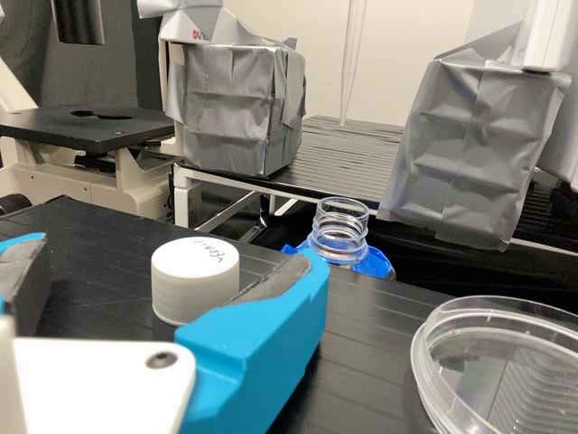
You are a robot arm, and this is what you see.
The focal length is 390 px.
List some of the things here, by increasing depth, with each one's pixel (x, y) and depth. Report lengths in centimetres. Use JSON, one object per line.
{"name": "white plastic cap", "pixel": [191, 277], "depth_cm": 16.6}
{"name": "clear petri dish", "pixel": [480, 364], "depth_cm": 17.2}
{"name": "clear plastic bottle", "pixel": [339, 232], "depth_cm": 24.7}

